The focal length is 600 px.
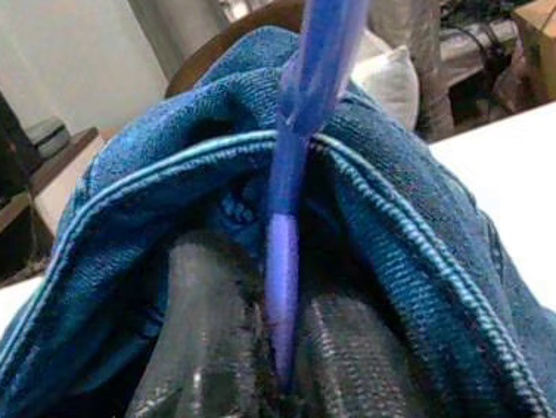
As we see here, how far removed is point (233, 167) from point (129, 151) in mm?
32

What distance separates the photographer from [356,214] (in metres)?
0.079

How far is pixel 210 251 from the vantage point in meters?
0.084

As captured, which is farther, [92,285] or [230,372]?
[92,285]

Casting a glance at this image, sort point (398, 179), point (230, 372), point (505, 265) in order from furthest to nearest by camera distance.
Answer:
1. point (505, 265)
2. point (398, 179)
3. point (230, 372)

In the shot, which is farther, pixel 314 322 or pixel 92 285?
pixel 92 285

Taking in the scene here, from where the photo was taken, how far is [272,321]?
74 millimetres

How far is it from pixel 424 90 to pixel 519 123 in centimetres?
63.8

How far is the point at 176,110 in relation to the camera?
0.110m

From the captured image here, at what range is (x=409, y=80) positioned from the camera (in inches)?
46.93

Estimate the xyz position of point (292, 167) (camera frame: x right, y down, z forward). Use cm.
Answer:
(0.2, -0.5, 8.0)

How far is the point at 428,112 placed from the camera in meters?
1.222

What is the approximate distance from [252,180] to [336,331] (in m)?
0.032

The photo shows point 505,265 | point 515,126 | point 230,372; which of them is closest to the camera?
point 230,372

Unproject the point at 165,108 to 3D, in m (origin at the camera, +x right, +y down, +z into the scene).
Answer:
(-0.022, -0.019, 0.113)

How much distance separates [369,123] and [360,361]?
0.125 feet

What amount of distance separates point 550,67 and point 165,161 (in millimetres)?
1252

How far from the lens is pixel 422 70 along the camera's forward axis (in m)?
1.206

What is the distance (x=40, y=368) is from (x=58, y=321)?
0.51 inches

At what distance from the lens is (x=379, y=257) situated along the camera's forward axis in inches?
3.05

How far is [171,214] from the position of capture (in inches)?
3.81

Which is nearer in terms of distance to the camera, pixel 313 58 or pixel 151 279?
pixel 313 58

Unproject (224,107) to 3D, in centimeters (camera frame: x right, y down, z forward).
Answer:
(-1.0, -1.8, 10.7)
